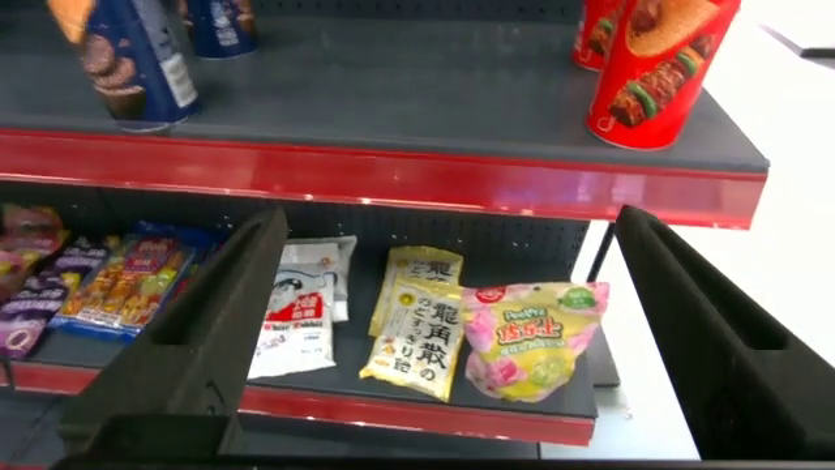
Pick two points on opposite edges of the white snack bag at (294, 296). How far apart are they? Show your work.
Actual span ≈ 20.7 cm
Endpoints: (291, 373), (296, 246)
Span in pixels = √((296 − 291)² + (373 − 246)²) = 127 px
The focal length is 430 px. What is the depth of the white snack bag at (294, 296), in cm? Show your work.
Depth = focal length × actual span / span in pixels = 430 × 20.7 / 127 = 70.1 cm
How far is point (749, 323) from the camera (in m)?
0.09
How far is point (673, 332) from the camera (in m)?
0.10
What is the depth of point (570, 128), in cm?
32.4
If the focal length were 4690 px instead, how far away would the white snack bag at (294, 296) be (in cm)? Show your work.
Depth = focal length × actual span / span in pixels = 4690 × 20.7 / 127 = 764.4 cm
